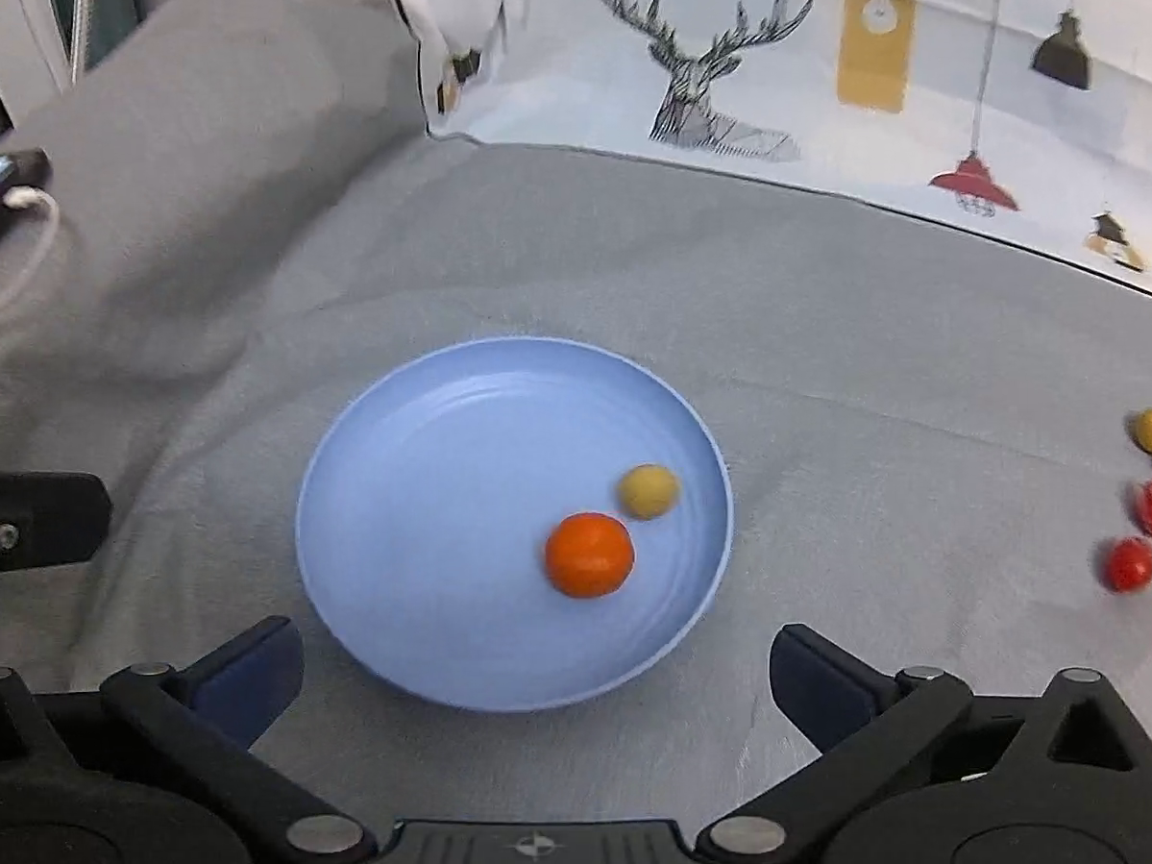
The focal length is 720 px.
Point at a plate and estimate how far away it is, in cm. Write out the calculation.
Pixel: (431, 506)
Endpoints: (297, 559), (729, 490)
Span in pixels = √((729 - 297)² + (559 - 490)²) = 437 px
Physical span ≈ 20.1 cm
Depth = focal length · physical span / span in pixels = 720 · 20.1 / 437 = 33.1 cm
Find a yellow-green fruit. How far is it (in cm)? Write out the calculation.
Pixel: (649, 492)
Endpoints: (621, 509), (675, 473)
Span in pixels = √((675 - 621)² + (509 - 473)²) = 65 px
Physical span ≈ 3.0 cm
Depth = focal length · physical span / span in pixels = 720 · 3.0 / 65 = 33.2 cm
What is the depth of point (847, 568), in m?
0.317
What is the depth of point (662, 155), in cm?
52.9
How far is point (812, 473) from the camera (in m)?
0.349
